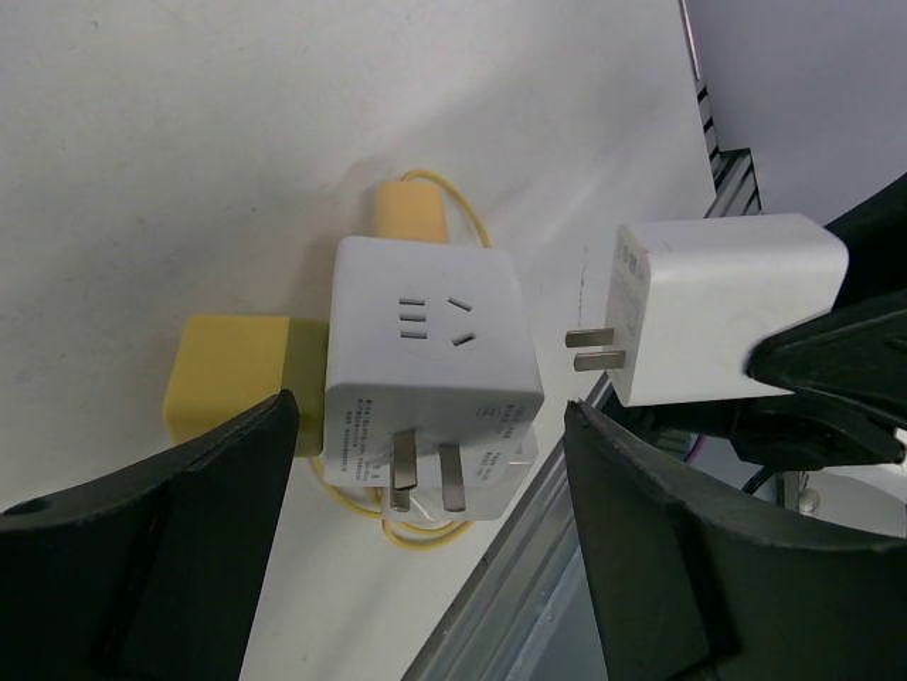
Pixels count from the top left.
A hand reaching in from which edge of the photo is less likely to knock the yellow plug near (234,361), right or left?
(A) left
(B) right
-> (B) right
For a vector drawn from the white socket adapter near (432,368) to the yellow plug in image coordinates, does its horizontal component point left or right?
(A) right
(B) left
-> (B) left
